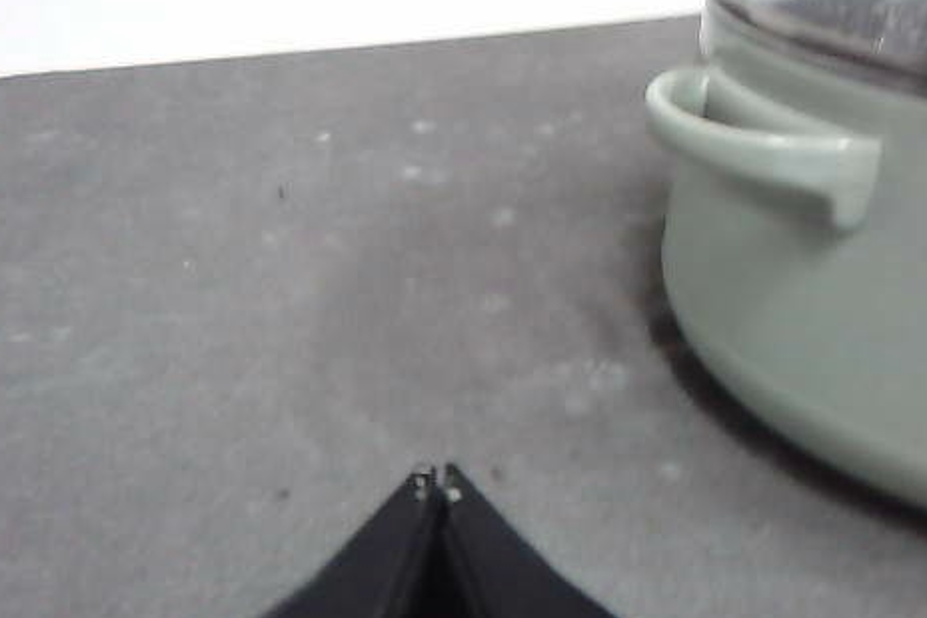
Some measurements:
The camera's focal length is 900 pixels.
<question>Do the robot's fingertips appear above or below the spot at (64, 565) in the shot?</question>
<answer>Above.</answer>
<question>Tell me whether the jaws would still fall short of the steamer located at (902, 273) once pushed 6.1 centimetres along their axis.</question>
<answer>Yes.</answer>
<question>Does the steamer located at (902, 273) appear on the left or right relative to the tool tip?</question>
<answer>right</answer>
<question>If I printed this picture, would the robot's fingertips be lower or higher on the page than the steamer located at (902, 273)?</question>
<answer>Lower.</answer>
